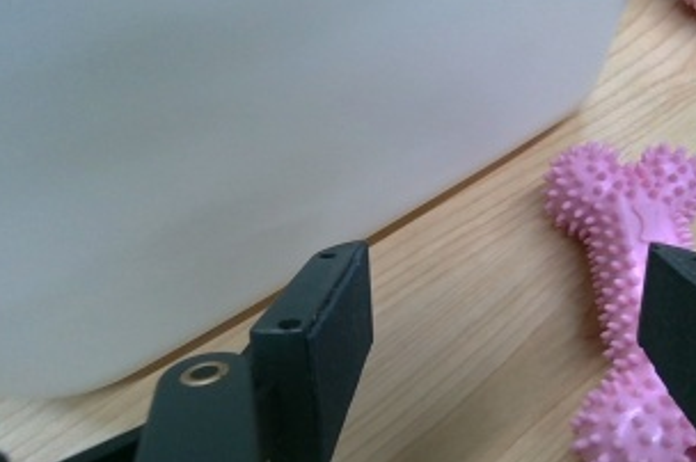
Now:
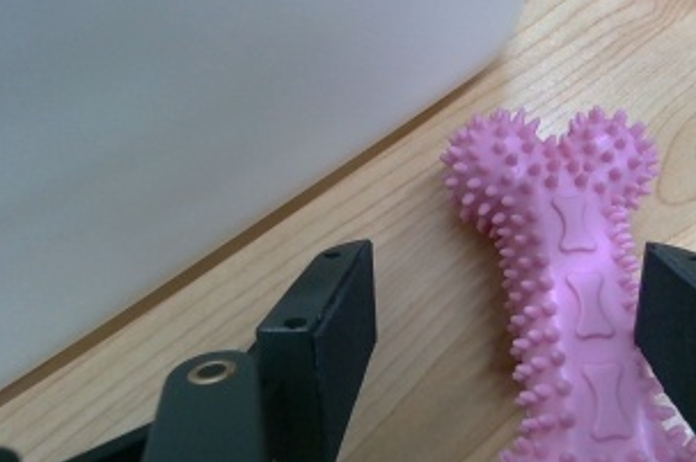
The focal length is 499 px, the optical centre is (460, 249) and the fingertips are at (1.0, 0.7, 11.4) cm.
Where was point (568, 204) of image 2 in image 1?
[644, 210]
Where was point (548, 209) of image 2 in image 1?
[629, 212]
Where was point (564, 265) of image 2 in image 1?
[644, 250]
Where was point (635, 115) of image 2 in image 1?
[691, 151]
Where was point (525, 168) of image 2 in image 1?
[611, 183]
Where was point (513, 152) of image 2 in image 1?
[602, 171]
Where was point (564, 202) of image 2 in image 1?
[641, 208]
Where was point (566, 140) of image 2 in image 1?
[641, 165]
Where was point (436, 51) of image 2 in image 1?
[529, 100]
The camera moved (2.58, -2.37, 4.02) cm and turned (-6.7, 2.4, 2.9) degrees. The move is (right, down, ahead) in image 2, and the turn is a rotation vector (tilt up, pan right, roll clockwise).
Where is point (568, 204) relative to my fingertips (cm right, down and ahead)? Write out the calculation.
In image 1: (644, 210)
Lens distortion: small
Corrected for the turn = (644, 210) rotated by (6.7, -2.4, -2.9) degrees = (620, 143)
Disparity in y = 143 − 204 = -61 px
Pixels from centre = 143 − 249 = -106 px
Depth = (focal length × move down − pixels from centre × move ahead) ÷ disparity = (499 × (-2.37) − (-106) × 4.02) ÷ (-61) = (-1182.63 − (-426.12)) ÷ (-61) = -756.51 ÷ (-61) = 12.4 cm
Right of the camera = (x − centre x) × depth ÷ focal length = (568 − 460) × 12.4 ÷ 499 = 2.7 cm
Down from the camera = (y − centre y) × depth ÷ focal length = (204 − 249) × 12.4 ÷ 499 = -1.1 cm
Offset = (right, down, depth) − fingertips = (2.7, -1.1, 12.4) − (1.0, 0.7, 11.4) = (1.7, -1.8, 1.0) cm
Between the fingers? no
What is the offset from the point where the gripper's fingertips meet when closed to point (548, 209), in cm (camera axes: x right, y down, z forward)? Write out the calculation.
In image 1: (629, 212)
Lens distortion: small
Corrected for the turn = (629, 212) rotated by (6.7, -2.4, -2.9) degrees = (605, 145)
Disparity in y = 145 − 209 = -64 px
Pixels from centre = 145 − 249 = -104 px
Depth = (focal length × move down − pixels from centre × move ahead) ÷ disparity = (499 × (-2.37) − (-104) × 4.02) ÷ (-64) = (-1182.63 − (-418.08)) ÷ (-64) = -764.55 ÷ (-64) = 11.9 cm
Right of the camera = (x − centre x) × depth ÷ focal length = (548 − 460) × 11.9 ÷ 499 = 2.1 cm
Down from the camera = (y − centre y) × depth ÷ focal length = (209 − 249) × 11.9 ÷ 499 = -1.0 cm
Offset = (right, down, depth) − fingertips = (2.1, -1.0, 11.9) − (1.0, 0.7, 11.4) = (1.1, -1.7, 0.5) cm
Between the fingers? maybe
